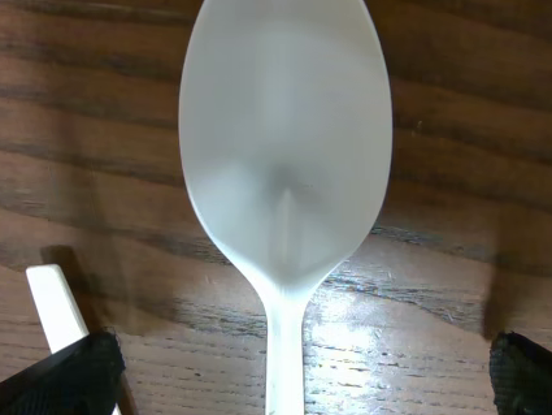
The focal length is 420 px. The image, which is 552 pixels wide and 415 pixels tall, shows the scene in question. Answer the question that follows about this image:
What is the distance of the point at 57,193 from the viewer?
9.4cm

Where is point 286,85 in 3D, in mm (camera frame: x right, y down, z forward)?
(2, -22, 75)

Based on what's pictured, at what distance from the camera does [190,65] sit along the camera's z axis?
7.3 cm

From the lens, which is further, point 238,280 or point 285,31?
point 238,280

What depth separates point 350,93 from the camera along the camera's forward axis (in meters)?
0.075

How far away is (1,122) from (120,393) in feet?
0.240

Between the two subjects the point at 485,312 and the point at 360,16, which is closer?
the point at 360,16

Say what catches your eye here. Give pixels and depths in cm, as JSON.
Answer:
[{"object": "spoon", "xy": [285, 141], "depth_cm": 8.0}]

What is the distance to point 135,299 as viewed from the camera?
10.3 centimetres

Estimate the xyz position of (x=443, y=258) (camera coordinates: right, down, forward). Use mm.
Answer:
(37, 11, 91)

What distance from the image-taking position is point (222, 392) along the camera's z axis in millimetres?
111

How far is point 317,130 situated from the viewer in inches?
3.08

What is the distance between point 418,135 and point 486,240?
0.093 ft

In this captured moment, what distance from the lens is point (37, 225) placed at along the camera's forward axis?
0.097 metres

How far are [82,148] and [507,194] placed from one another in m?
0.089

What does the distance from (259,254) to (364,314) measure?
31 mm

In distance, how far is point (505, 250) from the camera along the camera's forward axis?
3.52 inches
